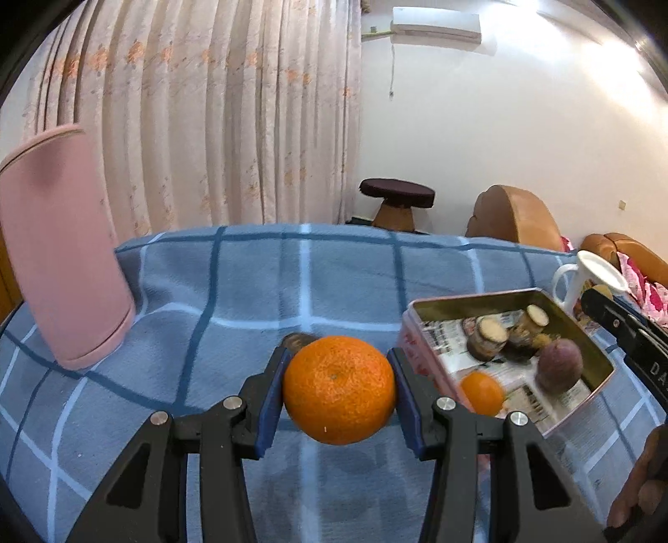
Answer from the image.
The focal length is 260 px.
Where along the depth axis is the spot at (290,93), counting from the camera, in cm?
123.0 cm
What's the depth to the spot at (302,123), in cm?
146.5 cm
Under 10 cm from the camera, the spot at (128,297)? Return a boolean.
False
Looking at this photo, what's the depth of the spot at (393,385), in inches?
3.7 in
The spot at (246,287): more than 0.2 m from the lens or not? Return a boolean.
True
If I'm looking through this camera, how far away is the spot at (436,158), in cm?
206.0 cm
